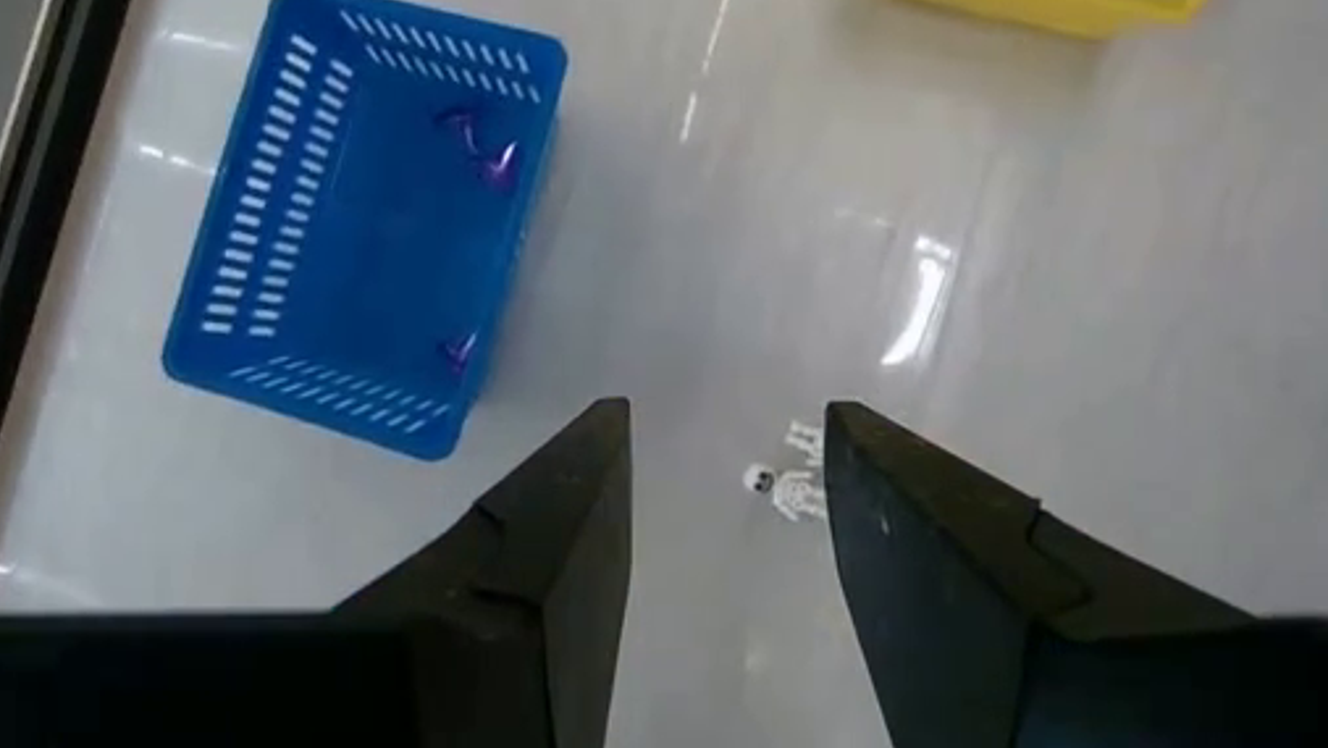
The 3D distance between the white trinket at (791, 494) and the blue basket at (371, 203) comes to 0.21 m.
